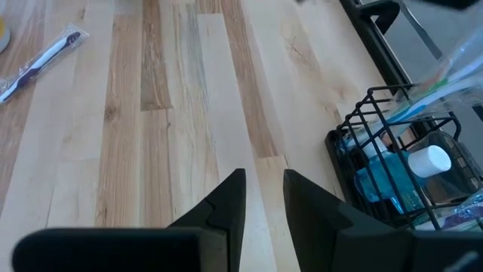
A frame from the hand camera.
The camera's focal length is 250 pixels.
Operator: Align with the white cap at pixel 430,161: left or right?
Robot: Right
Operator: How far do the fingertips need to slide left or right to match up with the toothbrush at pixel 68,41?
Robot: Left by 264 mm
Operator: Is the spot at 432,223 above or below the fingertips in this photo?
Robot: Below
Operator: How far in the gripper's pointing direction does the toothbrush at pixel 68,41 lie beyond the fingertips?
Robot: About 282 mm
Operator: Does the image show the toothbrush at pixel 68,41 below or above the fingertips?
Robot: Above
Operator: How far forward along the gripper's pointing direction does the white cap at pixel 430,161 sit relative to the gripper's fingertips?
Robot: About 83 mm
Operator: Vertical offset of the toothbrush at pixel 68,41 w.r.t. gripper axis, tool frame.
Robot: Up by 62 mm
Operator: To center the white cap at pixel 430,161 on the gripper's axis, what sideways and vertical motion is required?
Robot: Right by 144 mm, down by 33 mm
